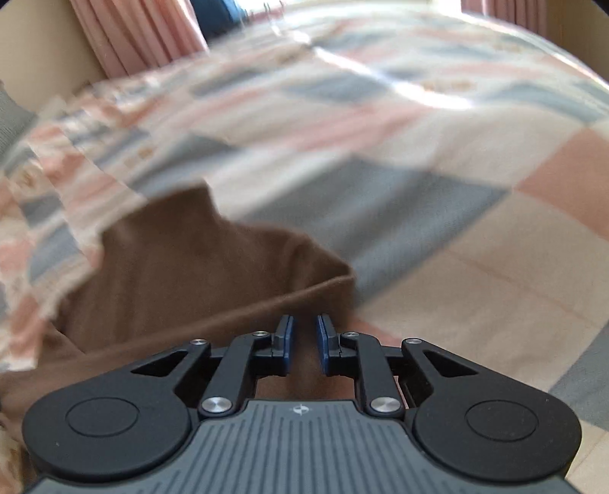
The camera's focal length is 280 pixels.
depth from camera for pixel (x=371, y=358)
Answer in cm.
about 8.0 cm
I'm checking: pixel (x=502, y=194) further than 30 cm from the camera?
no
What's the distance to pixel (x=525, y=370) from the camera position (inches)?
about 4.8 in
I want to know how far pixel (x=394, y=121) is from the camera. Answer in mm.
about 253 mm
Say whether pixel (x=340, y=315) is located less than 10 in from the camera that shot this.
yes
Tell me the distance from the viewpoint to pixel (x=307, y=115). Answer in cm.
about 33.7 cm
